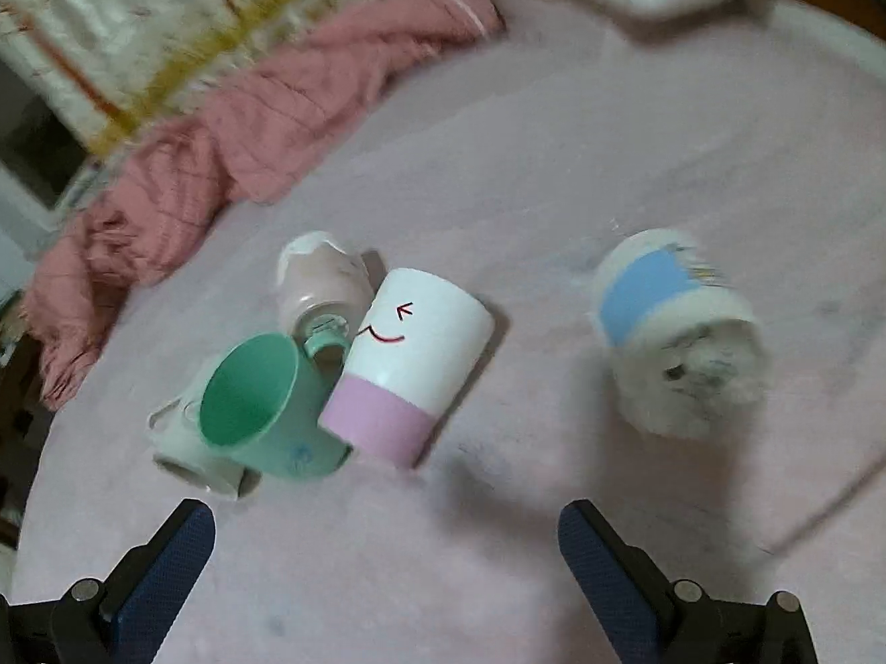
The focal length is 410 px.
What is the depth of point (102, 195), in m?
0.823
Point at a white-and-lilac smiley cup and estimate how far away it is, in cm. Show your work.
Position in the image: (407, 365)
Edges: (364, 454), (450, 282)
Span in pixels = √((450 − 364)² + (454 − 282)²) = 192 px
True span ≈ 10.4 cm
Depth = focal length × true span / span in pixels = 410 × 10.4 / 192 = 22.2 cm
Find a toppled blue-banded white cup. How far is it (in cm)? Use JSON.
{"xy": [679, 345], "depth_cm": 12.2}
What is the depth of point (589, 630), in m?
0.140
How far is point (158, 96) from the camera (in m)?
0.783
